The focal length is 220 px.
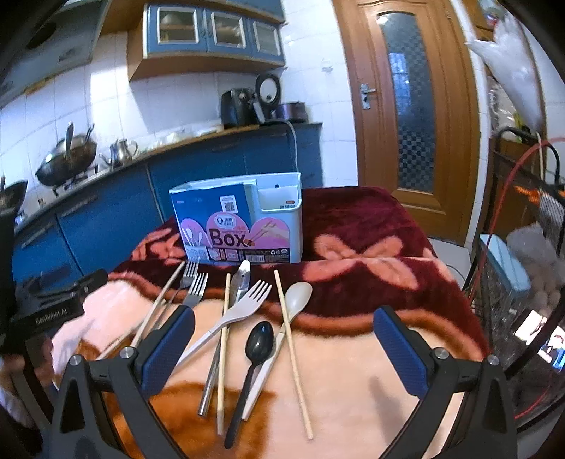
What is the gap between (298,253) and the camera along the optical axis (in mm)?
302

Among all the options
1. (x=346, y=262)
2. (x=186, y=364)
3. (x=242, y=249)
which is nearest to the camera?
(x=186, y=364)

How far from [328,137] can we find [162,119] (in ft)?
3.787

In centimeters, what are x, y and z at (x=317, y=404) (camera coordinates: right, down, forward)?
(2.6, 11.8, 12.7)

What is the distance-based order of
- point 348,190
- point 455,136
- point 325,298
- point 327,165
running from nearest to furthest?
1. point 325,298
2. point 348,190
3. point 455,136
4. point 327,165

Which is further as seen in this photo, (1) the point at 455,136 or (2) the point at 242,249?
(1) the point at 455,136

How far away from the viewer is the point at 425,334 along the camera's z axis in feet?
0.513

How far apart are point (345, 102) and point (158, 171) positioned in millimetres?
1270

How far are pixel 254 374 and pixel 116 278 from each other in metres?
0.331

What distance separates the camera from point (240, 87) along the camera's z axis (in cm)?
134.2

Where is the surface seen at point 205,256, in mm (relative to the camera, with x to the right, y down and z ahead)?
(-118, 17, 315)

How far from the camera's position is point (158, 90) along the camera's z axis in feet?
2.969

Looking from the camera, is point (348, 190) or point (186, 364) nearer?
point (186, 364)

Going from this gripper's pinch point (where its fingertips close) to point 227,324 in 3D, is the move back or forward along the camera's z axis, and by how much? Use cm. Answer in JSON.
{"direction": "forward", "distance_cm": 6.9}

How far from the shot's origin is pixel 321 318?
7.94 inches

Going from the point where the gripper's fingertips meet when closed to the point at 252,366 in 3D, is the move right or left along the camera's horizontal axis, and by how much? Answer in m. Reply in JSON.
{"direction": "left", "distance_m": 0.026}

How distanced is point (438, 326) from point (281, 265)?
0.675ft

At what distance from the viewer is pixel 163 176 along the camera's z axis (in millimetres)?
690

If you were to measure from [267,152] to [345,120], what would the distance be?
673 millimetres

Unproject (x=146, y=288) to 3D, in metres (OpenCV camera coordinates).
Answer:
(-0.208, 0.066, 0.277)

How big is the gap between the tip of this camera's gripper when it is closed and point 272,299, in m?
0.109

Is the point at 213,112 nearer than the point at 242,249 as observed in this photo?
No

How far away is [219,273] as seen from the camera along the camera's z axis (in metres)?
0.292

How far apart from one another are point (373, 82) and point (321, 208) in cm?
122.8

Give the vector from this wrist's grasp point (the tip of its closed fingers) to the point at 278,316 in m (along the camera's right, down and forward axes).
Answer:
(-0.006, 0.036, 0.083)

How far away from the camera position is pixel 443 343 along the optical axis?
0.467 feet

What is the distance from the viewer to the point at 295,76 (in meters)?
1.291
